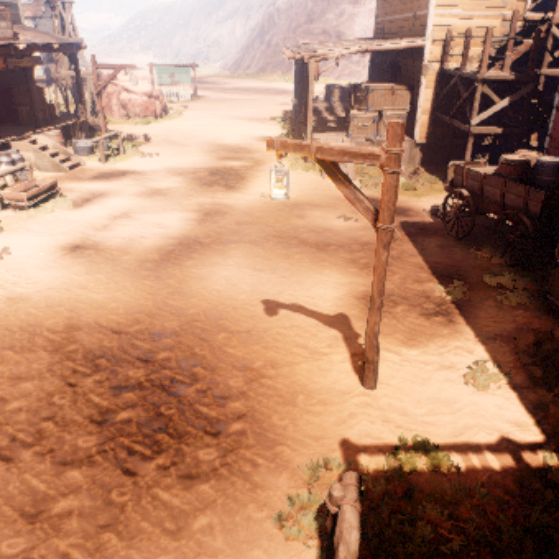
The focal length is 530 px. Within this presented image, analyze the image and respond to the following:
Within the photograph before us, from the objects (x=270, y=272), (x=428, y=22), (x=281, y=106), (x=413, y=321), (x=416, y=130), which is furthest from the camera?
(x=281, y=106)

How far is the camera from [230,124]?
28358 mm

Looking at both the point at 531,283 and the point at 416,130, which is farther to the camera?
the point at 416,130

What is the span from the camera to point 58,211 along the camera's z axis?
14.0 metres

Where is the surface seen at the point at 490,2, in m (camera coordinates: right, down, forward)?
(6.90, -8.95, 17.32)

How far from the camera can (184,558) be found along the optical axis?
461cm

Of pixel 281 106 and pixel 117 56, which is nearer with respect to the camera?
pixel 281 106

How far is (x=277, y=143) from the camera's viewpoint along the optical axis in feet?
20.6

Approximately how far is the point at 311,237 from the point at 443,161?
9.51 metres

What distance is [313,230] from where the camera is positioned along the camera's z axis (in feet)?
42.1

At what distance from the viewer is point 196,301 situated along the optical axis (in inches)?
366

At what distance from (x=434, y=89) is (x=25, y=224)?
13696mm

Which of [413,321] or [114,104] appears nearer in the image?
[413,321]

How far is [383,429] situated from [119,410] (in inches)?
128

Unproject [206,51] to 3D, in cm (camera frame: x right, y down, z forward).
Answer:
(-978, -3093, 7465)

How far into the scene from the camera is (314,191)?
16125 millimetres

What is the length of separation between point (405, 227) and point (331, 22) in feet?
177

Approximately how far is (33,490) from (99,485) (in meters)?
0.64

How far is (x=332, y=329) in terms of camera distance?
8.36 m

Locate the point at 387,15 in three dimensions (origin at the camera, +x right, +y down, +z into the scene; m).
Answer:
(4.85, -11.64, 23.88)

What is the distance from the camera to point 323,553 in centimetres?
455

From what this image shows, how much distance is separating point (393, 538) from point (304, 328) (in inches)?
161

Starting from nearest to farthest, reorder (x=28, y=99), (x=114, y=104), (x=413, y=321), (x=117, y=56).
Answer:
(x=413, y=321) → (x=28, y=99) → (x=114, y=104) → (x=117, y=56)
